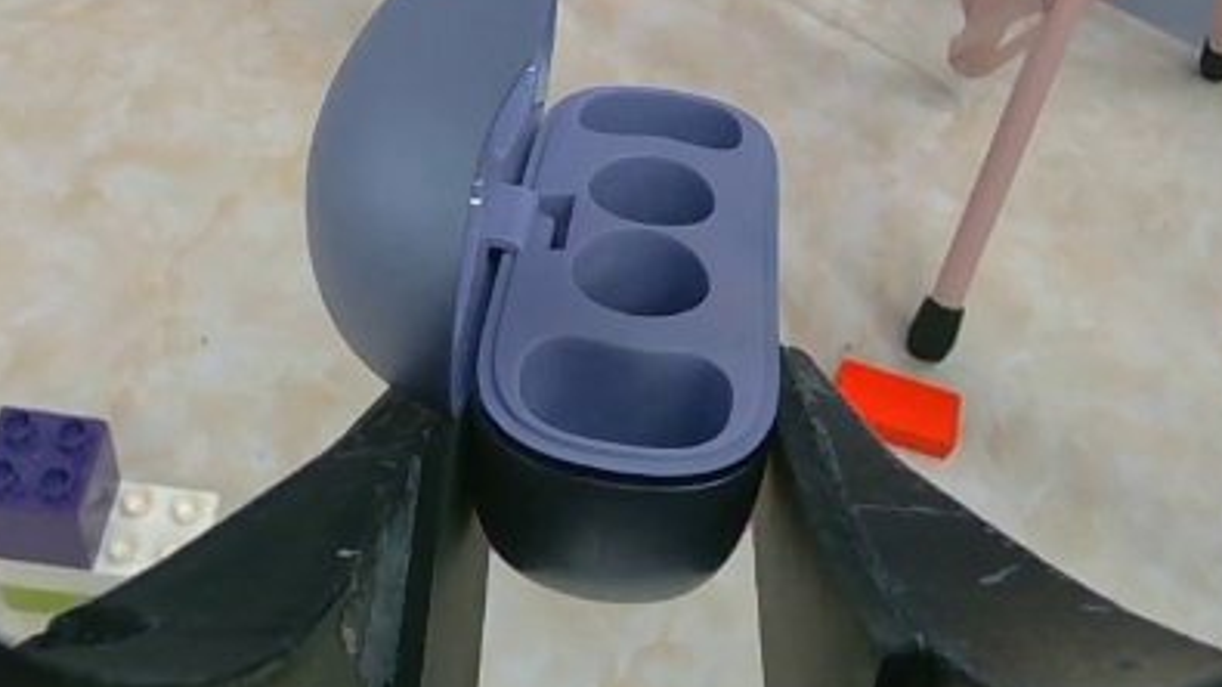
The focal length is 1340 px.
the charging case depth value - 13 centimeters
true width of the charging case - 6 centimeters
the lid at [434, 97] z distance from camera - 12 centimeters
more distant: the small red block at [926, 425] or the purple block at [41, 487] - The small red block
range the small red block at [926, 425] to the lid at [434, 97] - 45 centimeters
